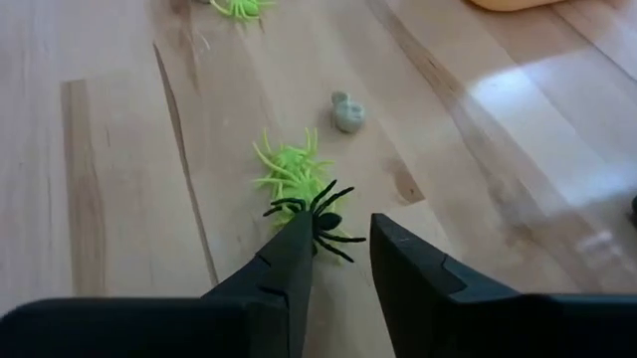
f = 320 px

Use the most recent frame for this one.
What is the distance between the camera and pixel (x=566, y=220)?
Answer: 13 cm
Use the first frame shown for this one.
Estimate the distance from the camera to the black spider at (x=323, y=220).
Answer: 12 cm
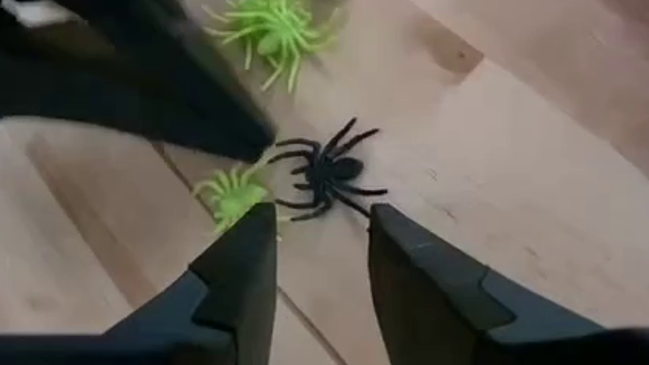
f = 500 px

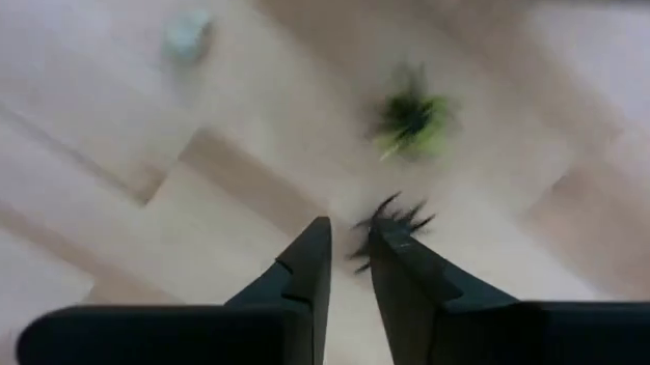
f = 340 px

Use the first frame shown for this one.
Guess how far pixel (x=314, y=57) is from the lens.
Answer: 16 cm
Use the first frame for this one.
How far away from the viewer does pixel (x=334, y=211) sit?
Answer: 13 cm
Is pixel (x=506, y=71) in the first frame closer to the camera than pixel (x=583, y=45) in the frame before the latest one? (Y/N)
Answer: N
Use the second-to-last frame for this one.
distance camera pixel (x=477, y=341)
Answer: 6 cm
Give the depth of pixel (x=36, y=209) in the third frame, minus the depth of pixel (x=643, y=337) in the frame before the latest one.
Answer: 9 cm
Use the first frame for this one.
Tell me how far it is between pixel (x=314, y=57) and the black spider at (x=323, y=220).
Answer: 9 cm
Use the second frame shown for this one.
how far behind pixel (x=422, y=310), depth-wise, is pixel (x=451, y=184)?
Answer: 5 cm
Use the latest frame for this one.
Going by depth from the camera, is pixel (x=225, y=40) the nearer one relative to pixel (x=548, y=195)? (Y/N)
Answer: Y
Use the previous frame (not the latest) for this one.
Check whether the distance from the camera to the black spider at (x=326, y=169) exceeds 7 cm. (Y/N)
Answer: Y
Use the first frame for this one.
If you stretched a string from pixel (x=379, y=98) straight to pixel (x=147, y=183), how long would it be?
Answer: 11 cm
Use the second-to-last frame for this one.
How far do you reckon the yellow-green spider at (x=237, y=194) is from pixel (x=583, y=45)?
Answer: 10 cm
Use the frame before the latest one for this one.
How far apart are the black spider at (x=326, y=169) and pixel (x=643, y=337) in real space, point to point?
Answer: 11 cm
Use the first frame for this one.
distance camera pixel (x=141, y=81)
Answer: 15 cm
